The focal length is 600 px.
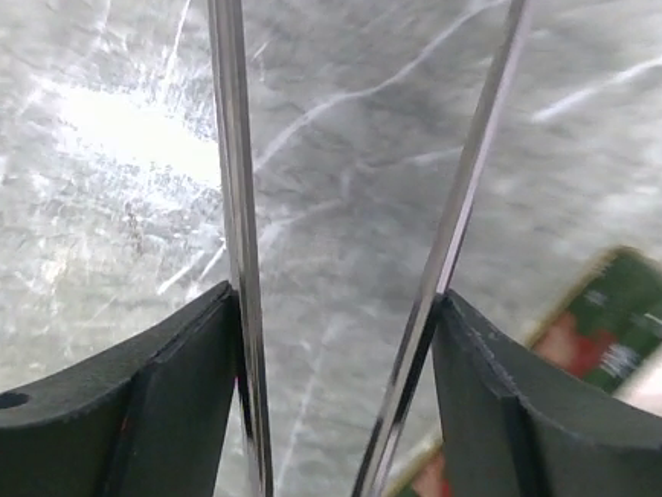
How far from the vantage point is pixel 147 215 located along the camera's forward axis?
21.4cm

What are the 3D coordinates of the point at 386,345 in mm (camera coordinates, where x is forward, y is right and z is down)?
(242, 23, 39)

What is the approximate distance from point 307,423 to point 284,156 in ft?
0.386

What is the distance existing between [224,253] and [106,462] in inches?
5.87

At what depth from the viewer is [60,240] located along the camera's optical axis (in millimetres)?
216

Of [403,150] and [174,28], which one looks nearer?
[174,28]

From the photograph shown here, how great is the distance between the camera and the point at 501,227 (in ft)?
0.729

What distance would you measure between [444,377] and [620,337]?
10.4cm

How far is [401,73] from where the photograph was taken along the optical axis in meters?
0.196

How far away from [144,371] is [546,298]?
0.185 metres

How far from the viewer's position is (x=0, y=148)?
20.1cm

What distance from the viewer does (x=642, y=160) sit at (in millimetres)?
213

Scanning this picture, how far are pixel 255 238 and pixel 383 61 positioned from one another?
0.253 feet

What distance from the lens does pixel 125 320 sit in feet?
0.760

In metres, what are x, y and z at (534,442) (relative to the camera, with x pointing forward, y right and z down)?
(0.064, 0.022, 0.021)

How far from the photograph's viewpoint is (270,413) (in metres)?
0.254

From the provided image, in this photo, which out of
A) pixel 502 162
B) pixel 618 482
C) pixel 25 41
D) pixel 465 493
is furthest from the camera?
pixel 502 162

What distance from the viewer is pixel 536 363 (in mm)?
95

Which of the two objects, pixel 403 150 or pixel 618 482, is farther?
pixel 403 150

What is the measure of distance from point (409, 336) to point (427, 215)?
0.052 m

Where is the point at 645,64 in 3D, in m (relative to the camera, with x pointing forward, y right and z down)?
(0.198, 0.109, -0.064)

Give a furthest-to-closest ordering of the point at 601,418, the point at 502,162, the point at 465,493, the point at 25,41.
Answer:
the point at 502,162 > the point at 25,41 > the point at 465,493 > the point at 601,418
